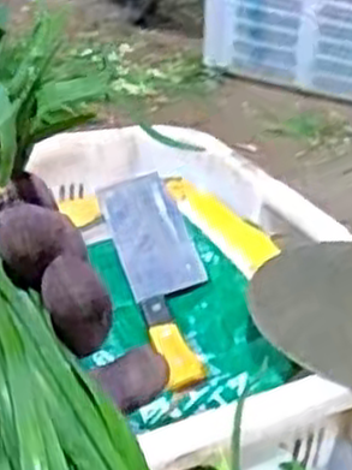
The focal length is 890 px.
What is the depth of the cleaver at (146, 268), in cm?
79.1
